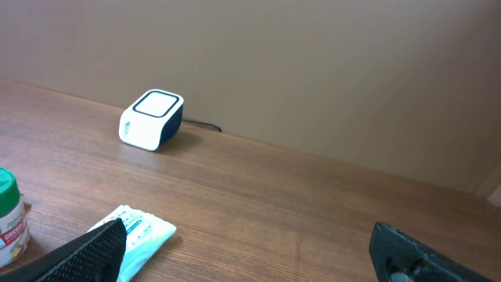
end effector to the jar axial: 0.108 meters
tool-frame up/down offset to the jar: 0.110 meters down
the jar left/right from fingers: 0.223 meters left
